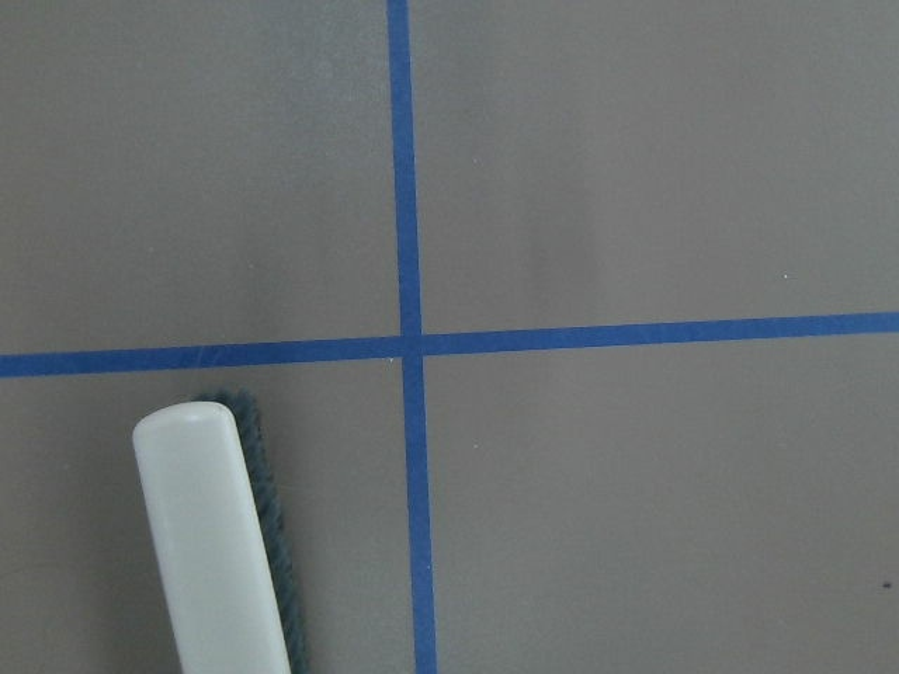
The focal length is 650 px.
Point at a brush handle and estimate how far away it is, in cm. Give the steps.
Pixel: (201, 509)
Edge pixels: (156, 555), (261, 533)
Size in pixels = sqrt((261 - 156)^2 + (555 - 533)^2) = 107 px
True size ≈ 3.8 cm
Depth = focal length * true size / size in pixels = 650 * 3.8 / 107 = 23.1 cm
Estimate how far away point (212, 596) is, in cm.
23.9
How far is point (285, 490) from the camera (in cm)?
29.4
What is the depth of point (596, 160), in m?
0.308
